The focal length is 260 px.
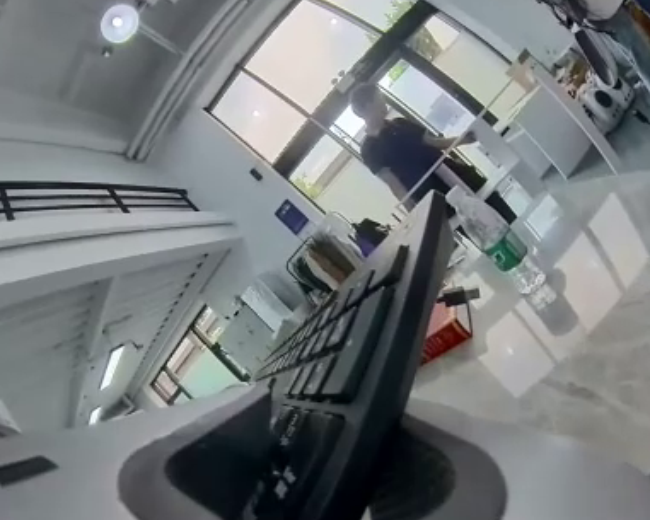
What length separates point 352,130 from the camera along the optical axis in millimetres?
2808

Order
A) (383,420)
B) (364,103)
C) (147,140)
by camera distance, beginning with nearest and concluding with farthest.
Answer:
(383,420)
(364,103)
(147,140)

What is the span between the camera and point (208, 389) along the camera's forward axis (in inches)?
155.82

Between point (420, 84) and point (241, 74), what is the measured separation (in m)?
2.289

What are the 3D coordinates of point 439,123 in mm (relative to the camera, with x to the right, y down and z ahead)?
(1443, -1706, 2889)

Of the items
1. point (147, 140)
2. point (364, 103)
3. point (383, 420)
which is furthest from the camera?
point (147, 140)

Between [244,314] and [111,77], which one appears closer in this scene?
[111,77]

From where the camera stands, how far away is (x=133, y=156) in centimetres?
254.8

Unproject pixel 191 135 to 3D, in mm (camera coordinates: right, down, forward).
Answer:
(-1691, -1609, 2880)

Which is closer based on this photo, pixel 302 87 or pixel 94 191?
pixel 94 191

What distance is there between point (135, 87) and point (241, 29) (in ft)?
4.417

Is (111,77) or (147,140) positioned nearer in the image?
(111,77)

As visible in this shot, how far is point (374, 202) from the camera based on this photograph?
2927 mm

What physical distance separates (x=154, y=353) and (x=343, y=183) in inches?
167.56

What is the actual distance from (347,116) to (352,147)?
1.237ft

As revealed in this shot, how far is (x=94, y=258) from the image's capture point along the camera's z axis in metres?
1.743

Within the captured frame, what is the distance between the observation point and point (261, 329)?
2999mm

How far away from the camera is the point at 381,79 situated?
2.851 metres

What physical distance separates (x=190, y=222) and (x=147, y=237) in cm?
55.5

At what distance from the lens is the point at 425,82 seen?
2794 millimetres

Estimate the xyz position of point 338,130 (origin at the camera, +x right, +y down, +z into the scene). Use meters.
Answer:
(0.169, -1.518, 2.836)

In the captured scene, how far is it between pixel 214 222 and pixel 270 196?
785 millimetres

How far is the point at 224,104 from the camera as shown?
296.2 centimetres
